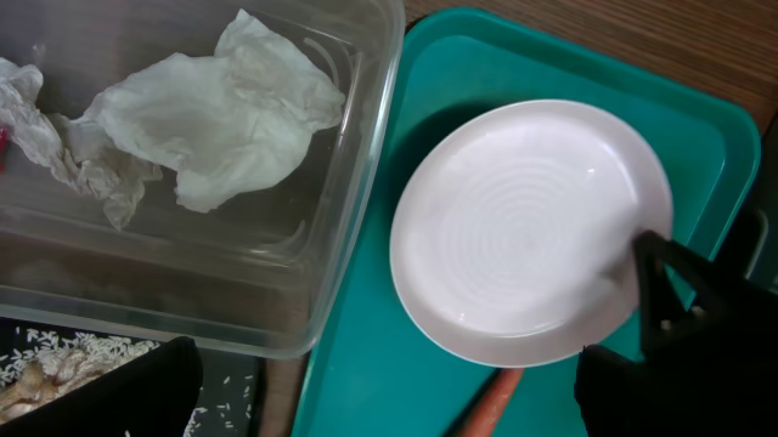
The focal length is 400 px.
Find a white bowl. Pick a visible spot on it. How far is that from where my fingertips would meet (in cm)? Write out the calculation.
Where the fingertips would meet: pixel (386, 359), depth ≈ 9.5 cm
White bowl: pixel (536, 192), depth ≈ 28.2 cm
Ahead = object depth − fingertip depth = 28.2 − 9.5 = 18.7 cm
Right of the fingertips ≈ 10.5 cm
Down from the fingertips ≈ -5.3 cm
Total distance = √(ahead² + right² + down²) = √(18.7² + 10.5² + (-5.3)²) = 22.1 cm
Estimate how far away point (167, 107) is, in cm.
22.8
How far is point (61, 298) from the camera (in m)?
0.273
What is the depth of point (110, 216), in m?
0.225
